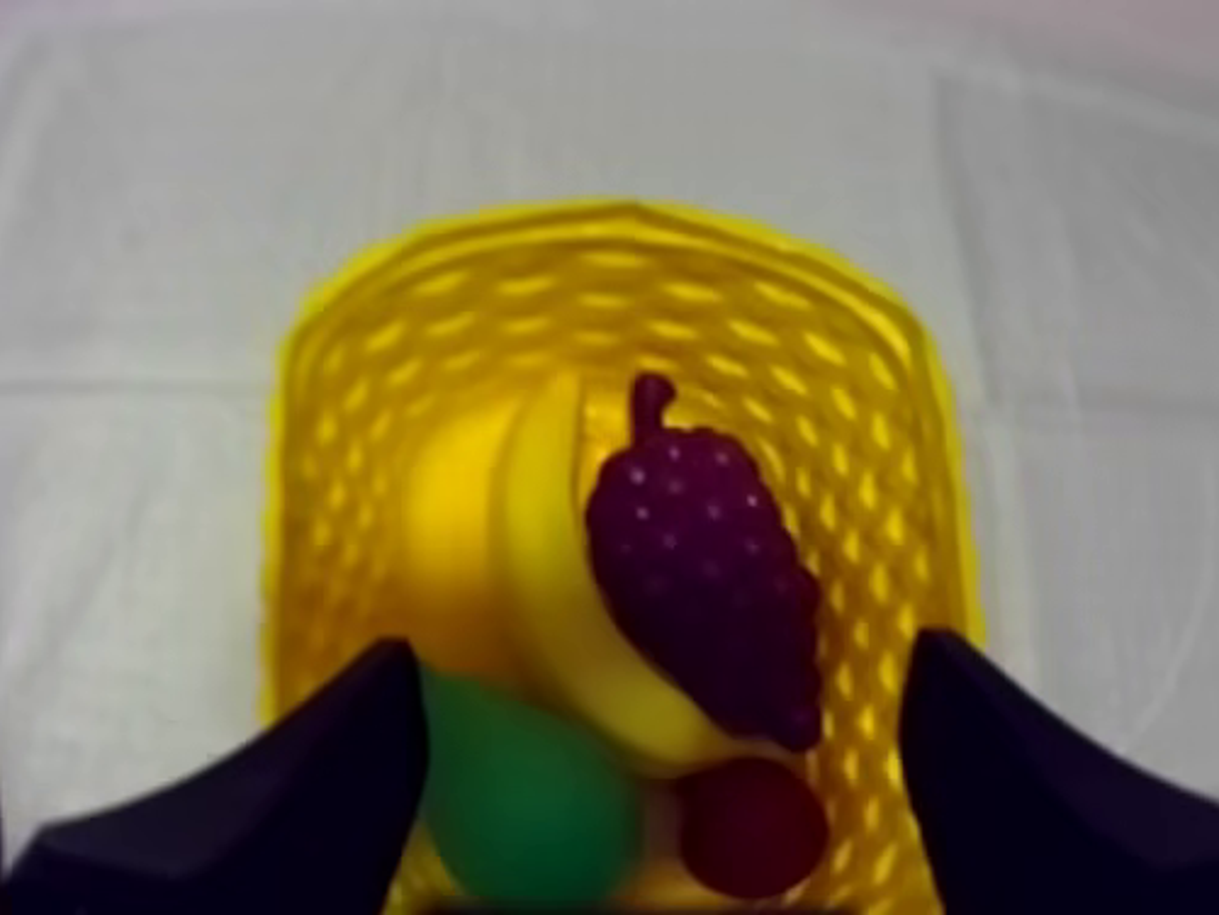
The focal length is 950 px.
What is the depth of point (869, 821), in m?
0.27
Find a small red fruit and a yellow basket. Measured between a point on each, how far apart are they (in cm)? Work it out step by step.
Small red fruit: at (753, 823), depth ≈ 26.9 cm
Yellow basket: at (587, 234), depth ≈ 25.6 cm
Difference in the image plane ≈ 17.7 cm
Depth difference = 26.9 − 25.6 = 1.3 cm
Distance = √(difference in the image plane² + depth difference²) = √(17.7² + 1.3²) = 17.7 cm
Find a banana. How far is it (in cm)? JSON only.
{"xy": [551, 548], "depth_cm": 28.4}
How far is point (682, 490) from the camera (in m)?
0.29
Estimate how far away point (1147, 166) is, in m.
0.44
